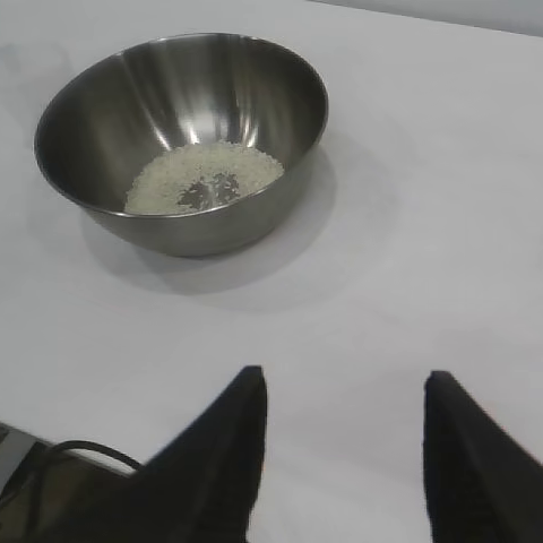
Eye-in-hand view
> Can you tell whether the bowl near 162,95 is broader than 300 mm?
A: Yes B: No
B
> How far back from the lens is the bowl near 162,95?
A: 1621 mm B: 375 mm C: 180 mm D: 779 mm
B
